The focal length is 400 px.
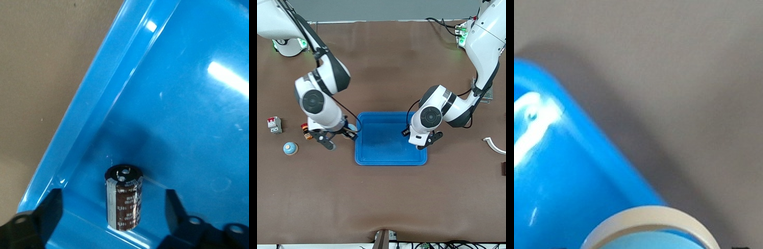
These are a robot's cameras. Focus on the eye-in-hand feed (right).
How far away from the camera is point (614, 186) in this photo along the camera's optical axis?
0.908 feet

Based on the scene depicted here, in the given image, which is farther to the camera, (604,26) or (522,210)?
(522,210)

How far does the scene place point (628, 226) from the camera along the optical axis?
0.480ft

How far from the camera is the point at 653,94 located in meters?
0.26

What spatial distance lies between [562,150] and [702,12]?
12.8cm

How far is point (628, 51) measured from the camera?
0.844ft

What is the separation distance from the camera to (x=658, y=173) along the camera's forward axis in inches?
10.82

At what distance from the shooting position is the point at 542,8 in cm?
25.8

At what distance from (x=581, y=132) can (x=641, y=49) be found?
0.07 metres

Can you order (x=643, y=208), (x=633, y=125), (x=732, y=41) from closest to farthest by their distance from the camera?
1. (x=643, y=208)
2. (x=732, y=41)
3. (x=633, y=125)

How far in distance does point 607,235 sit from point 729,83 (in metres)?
0.14

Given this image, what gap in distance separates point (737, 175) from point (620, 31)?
0.12 metres

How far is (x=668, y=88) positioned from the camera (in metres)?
0.26

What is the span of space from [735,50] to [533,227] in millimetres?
184

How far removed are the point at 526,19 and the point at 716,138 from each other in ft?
0.47

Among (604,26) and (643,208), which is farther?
(604,26)

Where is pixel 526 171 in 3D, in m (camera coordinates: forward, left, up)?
(0.281, 0.076, -0.032)

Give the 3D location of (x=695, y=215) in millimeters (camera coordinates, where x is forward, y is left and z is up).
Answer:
(279, -40, -63)

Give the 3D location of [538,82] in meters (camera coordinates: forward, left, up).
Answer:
(0.236, 0.057, 0.024)

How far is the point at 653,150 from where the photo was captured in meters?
0.27

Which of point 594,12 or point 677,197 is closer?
point 594,12

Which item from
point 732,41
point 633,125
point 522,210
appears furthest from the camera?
point 522,210

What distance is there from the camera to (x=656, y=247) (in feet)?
0.44
